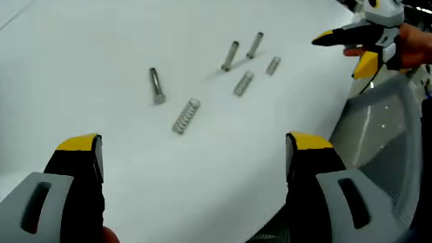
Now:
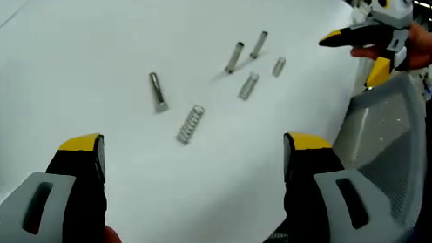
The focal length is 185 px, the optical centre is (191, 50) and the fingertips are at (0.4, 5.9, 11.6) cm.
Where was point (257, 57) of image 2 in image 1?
[253, 57]
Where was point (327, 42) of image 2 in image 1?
[320, 41]
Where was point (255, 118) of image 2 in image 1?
[249, 114]
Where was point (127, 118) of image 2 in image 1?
[126, 109]
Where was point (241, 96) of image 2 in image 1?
[236, 92]
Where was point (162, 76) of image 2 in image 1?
[161, 71]
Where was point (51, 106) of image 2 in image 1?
[54, 101]
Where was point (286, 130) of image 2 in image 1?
[287, 129]
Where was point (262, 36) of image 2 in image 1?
[258, 36]
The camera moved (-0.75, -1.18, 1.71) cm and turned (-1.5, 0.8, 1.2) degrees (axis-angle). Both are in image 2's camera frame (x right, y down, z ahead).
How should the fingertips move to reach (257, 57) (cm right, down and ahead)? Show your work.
In image 1: (253, 57)
Lens distortion: small
Without the rotation = (253, 57) rotated by (1.5, -0.8, -1.2) degrees = (250, 51)
Disparity in x = 250 - 257 = -7 px, too small to triangulate
Depth ~ 34.6 cm
Right of the camera ~ 13.0 cm
Down from the camera ~ 1.5 cm
From the fingertips = (right, down, depth) - fingertips = (13.0, 1.5, 34.6) - (0.4, 5.9, 11.6) = (12.6, -4.4, 23.0) cm
Between the fingers? no
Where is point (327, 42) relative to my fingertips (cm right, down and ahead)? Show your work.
In image 1: (320, 41)
Lens distortion: too large to triangulate
Depth ~ 24.3 cm
Right of the camera ~ 22.4 cm
Down from the camera ~ -1.3 cm
From the fingertips = (right, down, depth) - fingertips = (22.4, -1.3, 24.3) - (0.4, 5.9, 11.6) = (22.0, -7.2, 12.7) cm
Between the fingers? no
